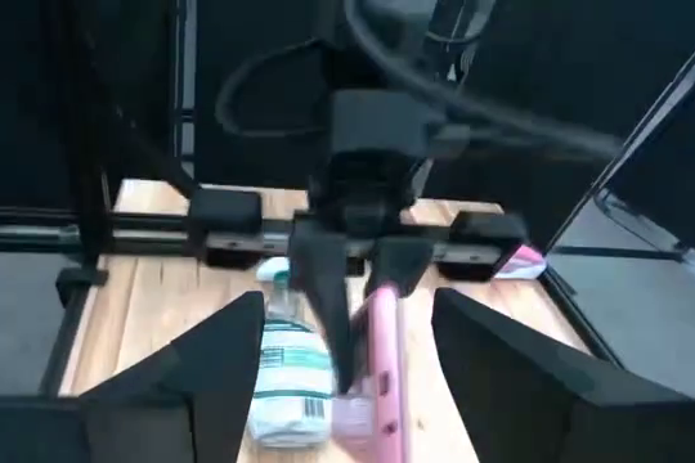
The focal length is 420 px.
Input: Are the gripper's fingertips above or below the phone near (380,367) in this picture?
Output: Above
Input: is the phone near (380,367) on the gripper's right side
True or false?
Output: True
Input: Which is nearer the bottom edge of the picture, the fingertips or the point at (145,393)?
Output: The point at (145,393)
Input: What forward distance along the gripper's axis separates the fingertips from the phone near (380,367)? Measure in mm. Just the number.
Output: 24
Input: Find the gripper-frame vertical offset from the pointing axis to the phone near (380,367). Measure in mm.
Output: down by 39
